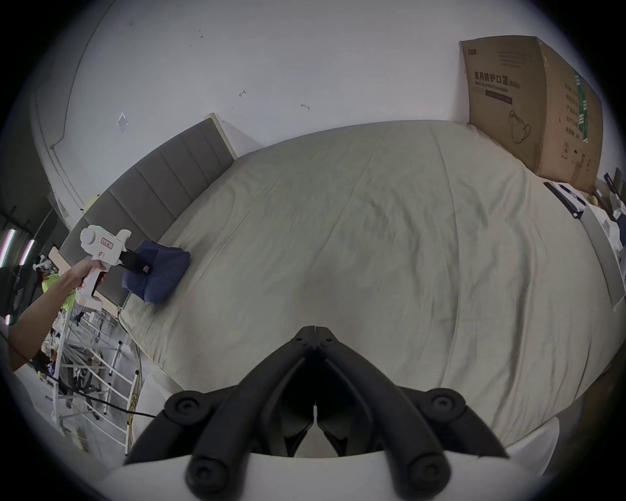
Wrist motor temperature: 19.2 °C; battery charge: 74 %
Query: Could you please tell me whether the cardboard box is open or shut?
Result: It looks shut.
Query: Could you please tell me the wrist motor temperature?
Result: The wrist motor temperature is 19.2 °C.
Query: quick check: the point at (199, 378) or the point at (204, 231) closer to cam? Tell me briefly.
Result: It's the point at (199, 378).
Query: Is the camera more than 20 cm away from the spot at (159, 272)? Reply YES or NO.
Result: YES
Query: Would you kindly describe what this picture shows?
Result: A fisheye view over black gripper fingers shows a bed with a plain sheet and a padded headboard, a cardboard box at the far right, and a hand on the left holding a white handheld device next to a bundle of dark blue fabric.
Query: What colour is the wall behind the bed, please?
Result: The wall is white.
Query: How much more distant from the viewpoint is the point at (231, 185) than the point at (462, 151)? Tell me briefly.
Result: 30.1 cm, approximately.
